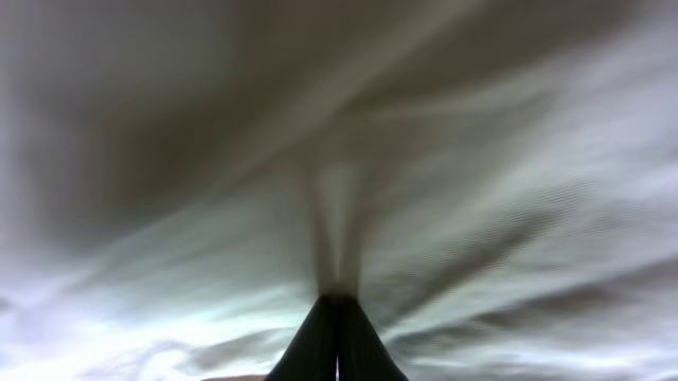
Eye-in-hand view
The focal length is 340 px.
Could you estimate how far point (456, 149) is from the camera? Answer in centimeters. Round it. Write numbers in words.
eight centimetres
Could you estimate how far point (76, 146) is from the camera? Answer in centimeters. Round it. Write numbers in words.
eight centimetres
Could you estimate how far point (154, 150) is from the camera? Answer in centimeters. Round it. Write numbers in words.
eight centimetres
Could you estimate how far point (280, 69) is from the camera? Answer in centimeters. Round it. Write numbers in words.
six centimetres
